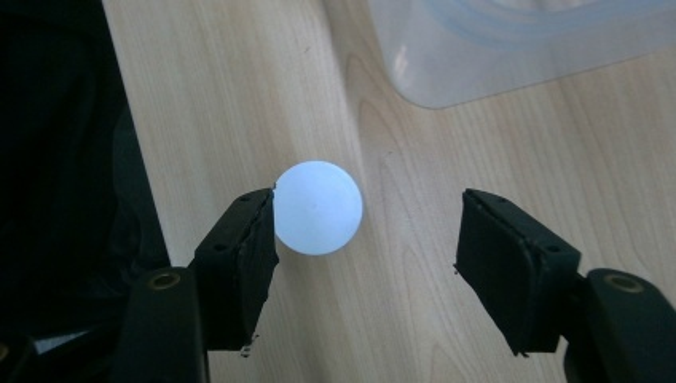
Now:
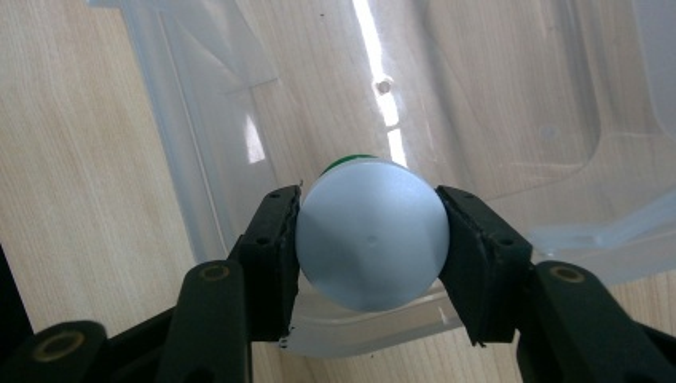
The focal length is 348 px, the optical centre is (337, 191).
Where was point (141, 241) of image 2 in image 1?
[258, 107]
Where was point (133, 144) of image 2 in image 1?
[256, 21]
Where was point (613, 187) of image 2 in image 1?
out of view
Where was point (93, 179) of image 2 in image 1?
[218, 51]
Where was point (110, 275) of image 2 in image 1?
[228, 139]
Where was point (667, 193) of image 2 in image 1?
out of view
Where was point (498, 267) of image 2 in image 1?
on the gripper
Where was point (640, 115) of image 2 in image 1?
out of view
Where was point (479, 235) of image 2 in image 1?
on the gripper
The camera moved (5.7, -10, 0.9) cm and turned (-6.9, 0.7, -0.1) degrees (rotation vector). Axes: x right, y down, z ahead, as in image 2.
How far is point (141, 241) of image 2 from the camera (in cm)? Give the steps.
In image 1: (258, 107)
Lens distortion: small
Without the rotation = (258, 107) rotated by (6.9, -0.7, 0.1) degrees = (251, 61)
Disparity in y = 61 − 241 = -180 px
Pixels from centre = 61 − 191 = -130 px
Depth = (focal length × move down − pixels from centre × move ahead) ÷ disparity = (348 × (-10) − (-130) × 0.9) ÷ (-180) = (-3480 − (-117)) ÷ (-180) = -3363 ÷ (-180) = 18.7 cm
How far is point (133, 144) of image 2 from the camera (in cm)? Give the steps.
In image 1: (256, 21)
Lens distortion: small
Without the rotation = (256, 21) rotated by (6.9, -0.7, 0.1) degrees = (246, -35)
Disparity in y = -35 − 144 = -179 px
Pixels from centre = -35 − 191 = -226 px
Depth = (focal length × move down − pixels from centre × move ahead) ÷ disparity = (348 × (-10) − (-226) × 0.9) ÷ (-179) = (-3480 − (-203.4)) ÷ (-179) = -3276.6 ÷ (-179) = 18.3 cm
